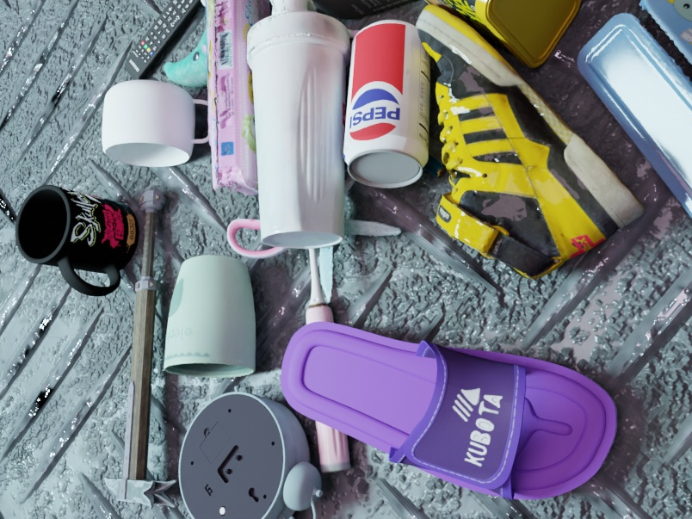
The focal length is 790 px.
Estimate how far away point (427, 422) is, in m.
0.560
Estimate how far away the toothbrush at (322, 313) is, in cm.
70.8
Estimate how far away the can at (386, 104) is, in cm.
67.4
